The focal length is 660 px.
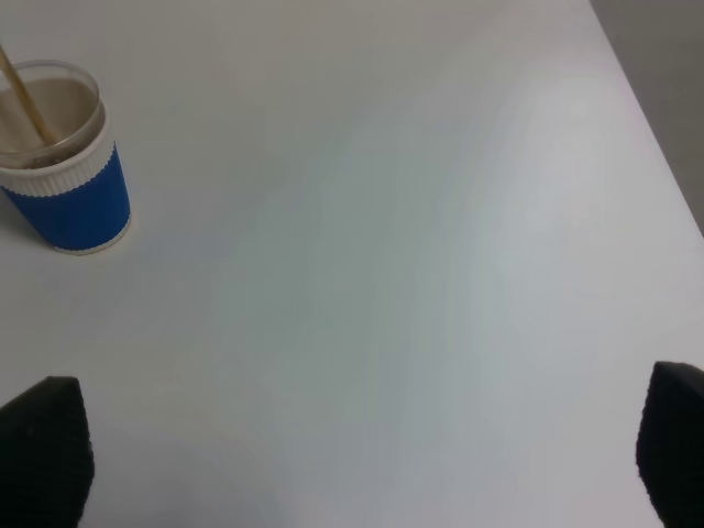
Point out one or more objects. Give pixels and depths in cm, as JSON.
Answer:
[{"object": "blue cup", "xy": [66, 197], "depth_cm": 36.5}]

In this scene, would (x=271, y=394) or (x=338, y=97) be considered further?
(x=338, y=97)

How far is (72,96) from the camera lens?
0.367 m

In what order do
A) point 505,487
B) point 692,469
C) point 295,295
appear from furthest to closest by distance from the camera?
point 295,295 → point 505,487 → point 692,469

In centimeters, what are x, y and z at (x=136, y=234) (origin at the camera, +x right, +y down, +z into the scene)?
(-13.6, -2.1, 42.7)

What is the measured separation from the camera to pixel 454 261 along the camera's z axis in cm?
41.9

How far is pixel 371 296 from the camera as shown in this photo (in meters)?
0.401

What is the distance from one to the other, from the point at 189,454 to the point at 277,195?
0.186m

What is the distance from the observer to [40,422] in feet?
0.331

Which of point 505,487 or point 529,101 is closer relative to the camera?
point 505,487

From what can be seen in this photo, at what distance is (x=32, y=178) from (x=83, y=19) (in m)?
0.286

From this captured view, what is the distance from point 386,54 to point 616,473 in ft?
1.212

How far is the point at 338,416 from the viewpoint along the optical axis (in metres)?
0.352

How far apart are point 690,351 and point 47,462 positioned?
369 millimetres

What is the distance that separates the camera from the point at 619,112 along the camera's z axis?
0.512 metres

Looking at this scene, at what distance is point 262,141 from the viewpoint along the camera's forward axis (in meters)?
0.484

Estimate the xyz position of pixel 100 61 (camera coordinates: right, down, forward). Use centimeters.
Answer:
(-20.0, -16.6, 53.7)

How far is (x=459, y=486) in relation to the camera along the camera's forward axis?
33.1cm
